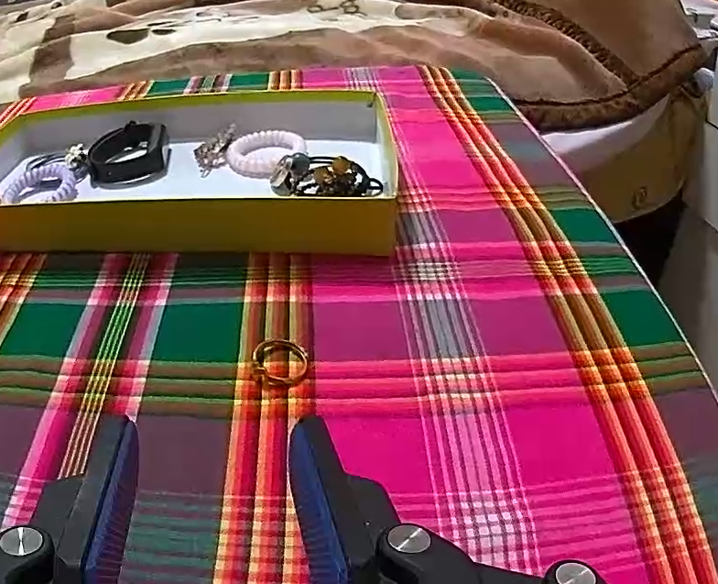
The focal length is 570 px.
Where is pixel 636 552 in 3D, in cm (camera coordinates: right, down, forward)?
(10.2, 8.6, 16.4)

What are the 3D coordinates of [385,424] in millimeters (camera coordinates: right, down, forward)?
(11, 48, 205)

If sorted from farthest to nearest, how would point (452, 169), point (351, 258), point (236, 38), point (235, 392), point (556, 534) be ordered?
1. point (236, 38)
2. point (452, 169)
3. point (351, 258)
4. point (235, 392)
5. point (556, 534)

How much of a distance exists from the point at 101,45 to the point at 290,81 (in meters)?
0.525

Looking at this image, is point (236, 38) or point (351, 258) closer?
point (351, 258)

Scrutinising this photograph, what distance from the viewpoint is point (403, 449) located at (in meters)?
0.196

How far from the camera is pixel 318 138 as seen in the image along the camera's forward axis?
0.388m

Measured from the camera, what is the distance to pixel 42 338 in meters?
0.226

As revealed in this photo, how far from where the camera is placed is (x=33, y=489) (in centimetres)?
16.7

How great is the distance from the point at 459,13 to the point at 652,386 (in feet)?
2.931

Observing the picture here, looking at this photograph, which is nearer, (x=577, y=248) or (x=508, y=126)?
(x=577, y=248)

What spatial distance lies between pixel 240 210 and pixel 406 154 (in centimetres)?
15.2

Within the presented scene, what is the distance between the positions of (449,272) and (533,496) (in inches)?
4.87

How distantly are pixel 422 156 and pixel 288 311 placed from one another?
17.5 cm

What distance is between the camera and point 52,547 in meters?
0.067

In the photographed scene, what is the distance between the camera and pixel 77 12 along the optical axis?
39.66 inches

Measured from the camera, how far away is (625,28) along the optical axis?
29.18 inches

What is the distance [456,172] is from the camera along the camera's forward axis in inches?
13.97

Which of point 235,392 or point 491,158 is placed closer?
point 235,392

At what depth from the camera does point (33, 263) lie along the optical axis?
270 mm

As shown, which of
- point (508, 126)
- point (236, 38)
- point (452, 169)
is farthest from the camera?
point (236, 38)

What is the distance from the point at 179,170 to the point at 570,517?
300 millimetres

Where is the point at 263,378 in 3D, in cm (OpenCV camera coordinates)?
(-3.7, 3.4, 21.8)
